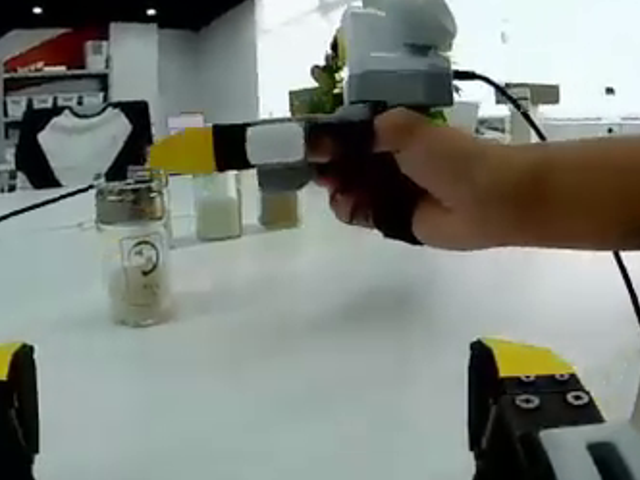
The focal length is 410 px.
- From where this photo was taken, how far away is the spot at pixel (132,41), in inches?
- 175.1 in.
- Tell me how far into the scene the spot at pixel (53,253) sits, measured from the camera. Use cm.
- 36.9 cm.
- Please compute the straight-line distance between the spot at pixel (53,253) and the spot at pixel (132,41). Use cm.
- 530.1 cm.
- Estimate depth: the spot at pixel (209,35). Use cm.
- 489.0 cm.
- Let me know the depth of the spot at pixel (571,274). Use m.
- 0.288 m.
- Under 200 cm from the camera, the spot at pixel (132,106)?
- Yes.
